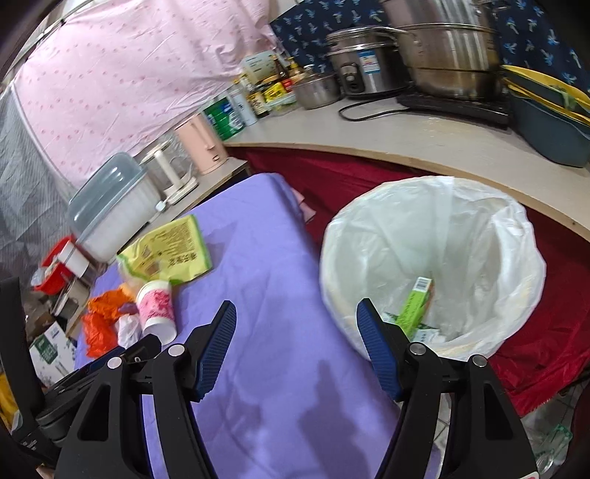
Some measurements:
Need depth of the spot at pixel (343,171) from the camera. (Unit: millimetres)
547 mm
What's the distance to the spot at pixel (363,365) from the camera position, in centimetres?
19.7 cm
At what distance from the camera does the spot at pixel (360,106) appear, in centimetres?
57.2 cm
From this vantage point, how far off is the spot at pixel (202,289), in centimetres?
33.5 cm
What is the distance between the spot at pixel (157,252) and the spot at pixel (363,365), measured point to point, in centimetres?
33.7 cm
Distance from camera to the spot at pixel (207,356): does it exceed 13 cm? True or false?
false
